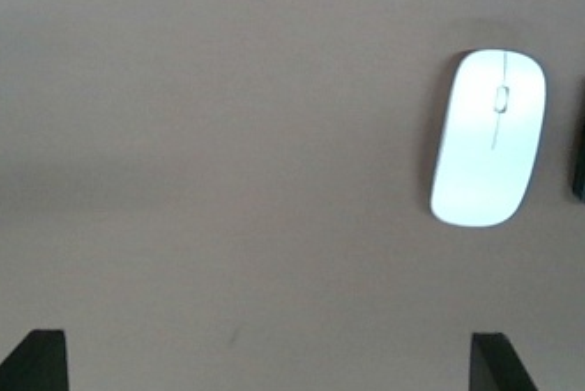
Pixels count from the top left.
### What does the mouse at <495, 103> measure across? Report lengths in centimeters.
The mouse at <495, 103> has a width of 6 centimeters.

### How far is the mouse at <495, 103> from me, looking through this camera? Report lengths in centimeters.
The depth of the mouse at <495, 103> is 40 centimeters.

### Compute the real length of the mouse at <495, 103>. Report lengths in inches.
Measured end to end, the mouse at <495, 103> is approximately 4 inches.

